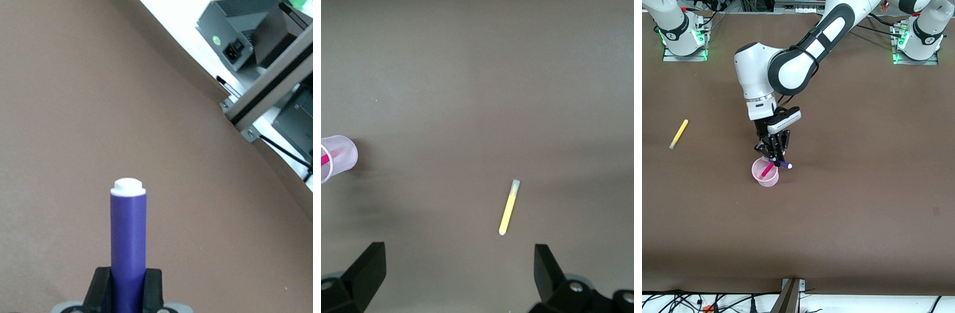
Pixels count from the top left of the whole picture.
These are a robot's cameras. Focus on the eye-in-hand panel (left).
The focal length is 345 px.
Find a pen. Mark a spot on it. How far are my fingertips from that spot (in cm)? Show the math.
Where the fingertips would meet: at (127, 289), depth ≈ 16.4 cm
Pen: at (128, 245), depth ≈ 14.9 cm
Forward = object depth − fingertip depth = 14.9 − 16.4 = -1.5 cm
Right of the fingertips ≈ 0.1 cm
Down from the fingertips ≈ -2.5 cm
Distance = √(forward² + right² + down²) = √((-1.5)² + 0.1² + (-2.5)²) = 2.9 cm
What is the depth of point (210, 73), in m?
0.567
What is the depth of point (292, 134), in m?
0.565
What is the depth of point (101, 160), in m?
0.387
